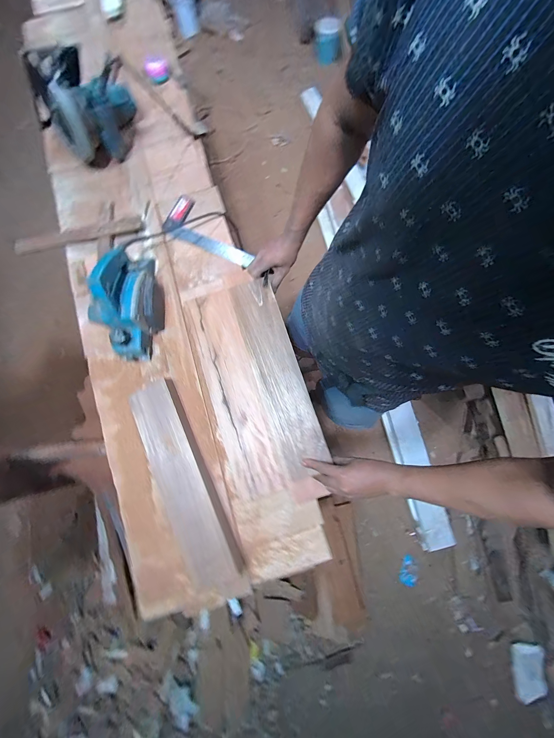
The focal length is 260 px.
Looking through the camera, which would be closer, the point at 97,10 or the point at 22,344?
the point at 97,10

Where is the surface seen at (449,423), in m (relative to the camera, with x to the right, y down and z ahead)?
(0.922, 0.292, 1.406)

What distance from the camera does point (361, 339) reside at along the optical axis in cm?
35.0

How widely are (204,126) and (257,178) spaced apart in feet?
1.974

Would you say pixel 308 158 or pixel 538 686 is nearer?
pixel 308 158

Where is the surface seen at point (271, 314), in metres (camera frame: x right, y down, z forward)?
(-0.013, -0.129, 0.617)

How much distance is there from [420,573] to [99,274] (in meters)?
1.692

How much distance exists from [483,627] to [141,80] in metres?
2.543

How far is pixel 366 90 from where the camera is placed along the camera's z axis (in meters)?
0.277

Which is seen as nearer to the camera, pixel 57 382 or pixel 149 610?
pixel 149 610

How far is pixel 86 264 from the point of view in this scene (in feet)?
2.415

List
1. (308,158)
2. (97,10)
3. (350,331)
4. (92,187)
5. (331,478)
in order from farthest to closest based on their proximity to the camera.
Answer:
(97,10), (92,187), (331,478), (308,158), (350,331)

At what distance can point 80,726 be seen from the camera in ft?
3.715

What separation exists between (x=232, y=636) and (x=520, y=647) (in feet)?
4.317

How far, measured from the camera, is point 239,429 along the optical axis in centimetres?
61.1

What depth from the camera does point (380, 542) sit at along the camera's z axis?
1.262m

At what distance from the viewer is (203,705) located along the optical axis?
108.1 cm

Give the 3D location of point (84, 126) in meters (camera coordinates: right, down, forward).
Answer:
(-0.519, -0.653, 0.708)

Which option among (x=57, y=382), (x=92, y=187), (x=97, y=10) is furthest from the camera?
(x=57, y=382)

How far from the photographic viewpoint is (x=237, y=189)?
1.684 metres

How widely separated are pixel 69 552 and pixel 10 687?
0.535 m

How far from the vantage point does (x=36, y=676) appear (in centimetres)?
116.7

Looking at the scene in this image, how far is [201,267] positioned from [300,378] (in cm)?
41.7
